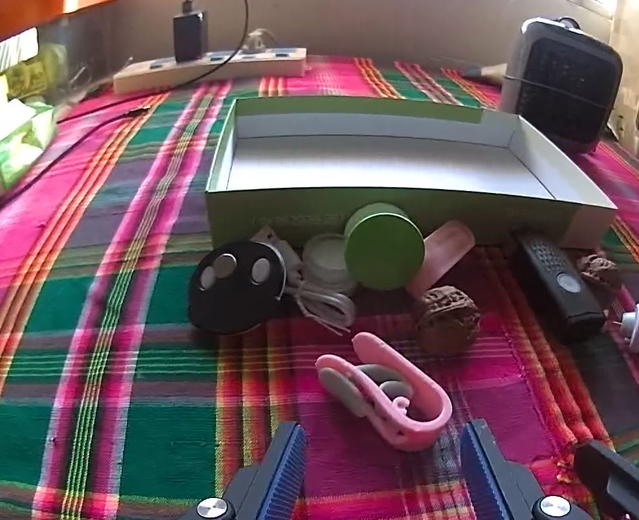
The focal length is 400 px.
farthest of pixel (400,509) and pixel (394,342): Pixel (394,342)
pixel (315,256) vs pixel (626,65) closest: Pixel (315,256)
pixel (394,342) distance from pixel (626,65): 0.648 meters
